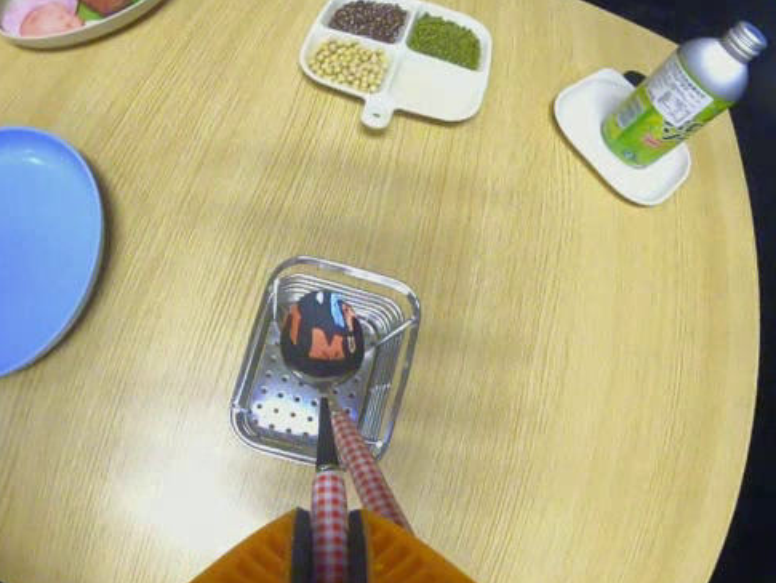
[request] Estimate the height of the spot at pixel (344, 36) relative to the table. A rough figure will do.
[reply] It's 2 centimeters up.
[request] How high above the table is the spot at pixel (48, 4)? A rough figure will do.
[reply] It's 2 centimeters up.
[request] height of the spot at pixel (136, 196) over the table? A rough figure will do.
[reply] It's 0 centimeters up.
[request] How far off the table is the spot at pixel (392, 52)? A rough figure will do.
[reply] Its height is 2 centimeters.
